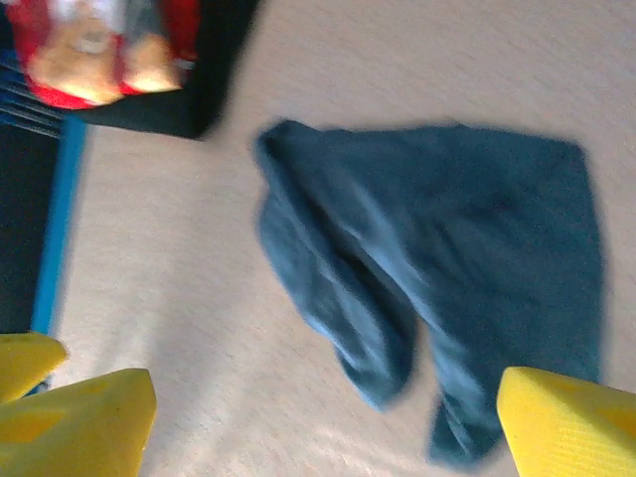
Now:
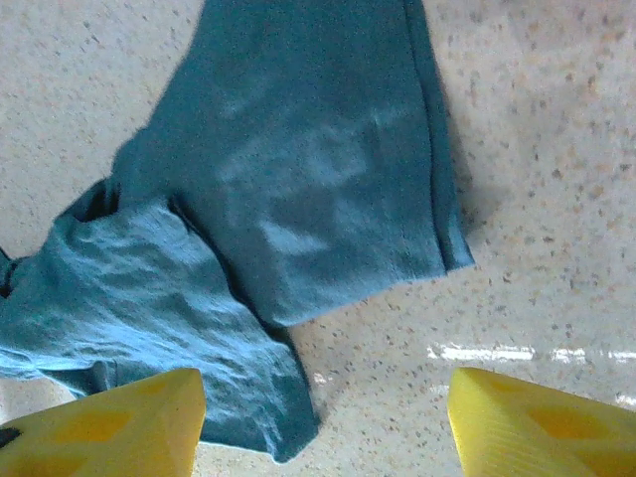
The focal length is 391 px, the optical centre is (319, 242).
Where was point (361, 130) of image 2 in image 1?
out of view
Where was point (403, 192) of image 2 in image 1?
out of view
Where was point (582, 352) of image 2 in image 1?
out of view
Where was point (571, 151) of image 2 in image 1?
out of view
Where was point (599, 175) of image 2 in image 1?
out of view
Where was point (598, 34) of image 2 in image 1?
out of view
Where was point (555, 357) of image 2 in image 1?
out of view
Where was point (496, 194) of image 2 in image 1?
out of view
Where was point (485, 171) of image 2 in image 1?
out of view
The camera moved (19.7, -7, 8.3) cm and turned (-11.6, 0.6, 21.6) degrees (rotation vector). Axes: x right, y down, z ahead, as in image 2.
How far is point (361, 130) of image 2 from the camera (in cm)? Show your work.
In image 1: out of view, so can't triangulate
Depth ≈ 15.6 cm
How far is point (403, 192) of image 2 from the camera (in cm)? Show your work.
In image 1: out of view, so can't triangulate
Depth ≈ 15.4 cm
